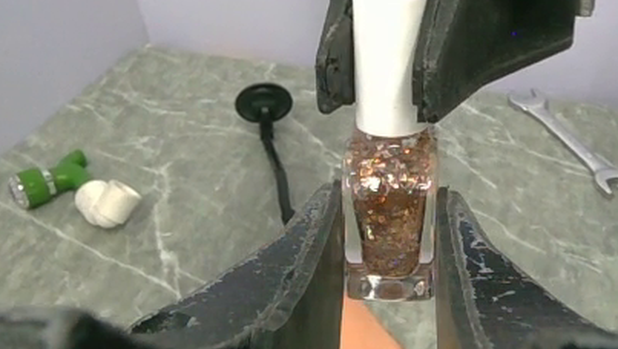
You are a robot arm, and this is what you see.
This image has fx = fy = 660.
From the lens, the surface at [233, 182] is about 75.4 centimeters away.
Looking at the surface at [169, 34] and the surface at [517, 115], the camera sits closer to the surface at [517, 115].
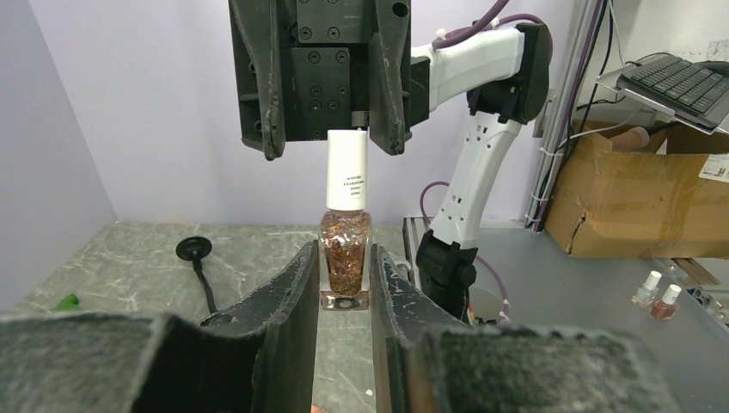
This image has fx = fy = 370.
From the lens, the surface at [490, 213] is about 88.7 centimeters away.
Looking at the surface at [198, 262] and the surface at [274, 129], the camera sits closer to the surface at [274, 129].
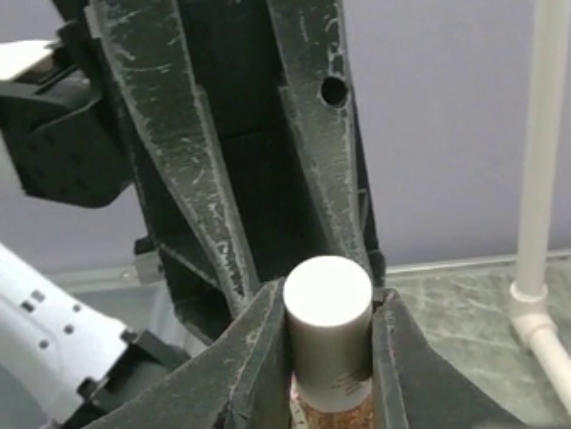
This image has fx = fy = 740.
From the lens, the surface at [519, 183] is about 75.5 centimeters away.
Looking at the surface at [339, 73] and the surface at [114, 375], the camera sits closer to the surface at [339, 73].
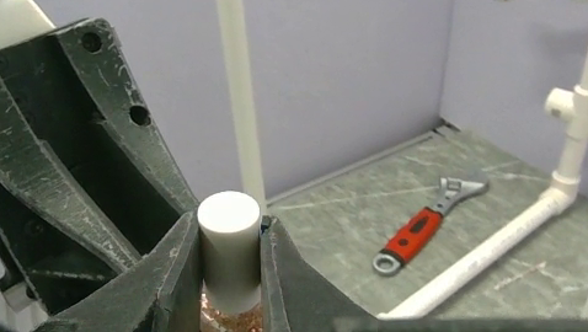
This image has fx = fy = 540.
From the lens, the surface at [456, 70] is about 91.3 centimeters away.
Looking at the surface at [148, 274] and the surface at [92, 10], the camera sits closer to the surface at [148, 274].
